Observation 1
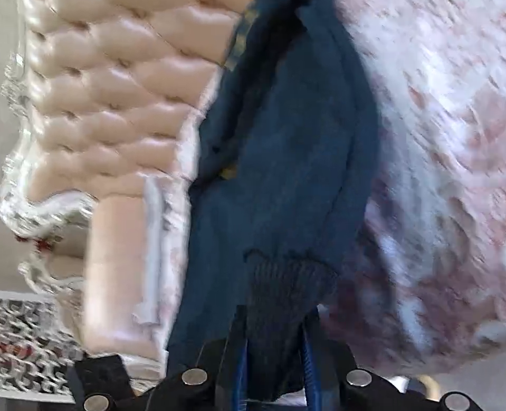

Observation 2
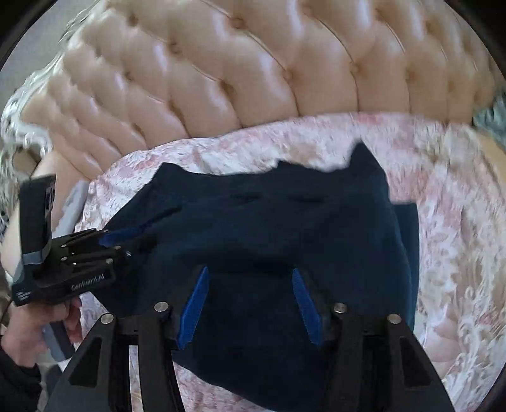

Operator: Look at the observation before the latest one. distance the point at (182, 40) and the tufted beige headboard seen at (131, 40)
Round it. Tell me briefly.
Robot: ~0.12 m
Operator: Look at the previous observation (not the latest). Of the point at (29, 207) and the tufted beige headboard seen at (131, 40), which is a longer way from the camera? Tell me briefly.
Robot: Farther: the point at (29, 207)
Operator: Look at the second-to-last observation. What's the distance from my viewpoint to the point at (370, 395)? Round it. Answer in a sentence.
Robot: The camera is 0.07 m from the point at (370, 395).
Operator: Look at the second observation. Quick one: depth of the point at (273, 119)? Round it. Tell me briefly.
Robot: Estimated at 0.36 m.
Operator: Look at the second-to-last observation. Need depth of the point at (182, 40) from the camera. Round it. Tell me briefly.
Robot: 0.63 m from the camera.
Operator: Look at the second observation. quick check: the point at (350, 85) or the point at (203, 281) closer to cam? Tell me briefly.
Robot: The point at (203, 281), I think.
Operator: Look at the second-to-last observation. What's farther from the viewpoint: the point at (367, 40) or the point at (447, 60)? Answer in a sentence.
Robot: That would be the point at (367, 40).
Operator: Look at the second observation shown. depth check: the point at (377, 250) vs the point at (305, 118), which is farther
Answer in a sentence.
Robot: The point at (305, 118) is deeper.
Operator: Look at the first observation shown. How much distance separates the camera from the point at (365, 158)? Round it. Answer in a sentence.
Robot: I'd say 0.13 m.
